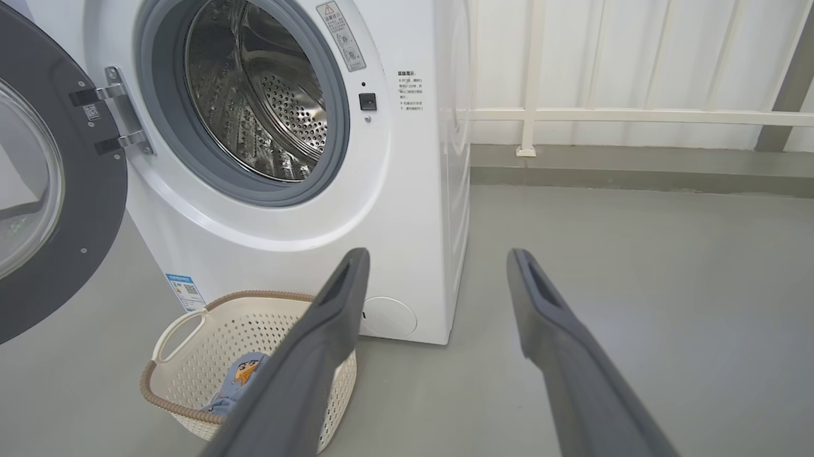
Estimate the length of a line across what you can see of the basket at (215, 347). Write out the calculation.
True span ≈ 22.2 cm
Edges: (168, 411), (257, 291)
Apparent span = sqrt((257 - 168)^2 + (411 - 291)^2) = 149 px
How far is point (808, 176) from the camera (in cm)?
101.7
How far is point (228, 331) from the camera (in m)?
0.615
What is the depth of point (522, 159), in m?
1.256
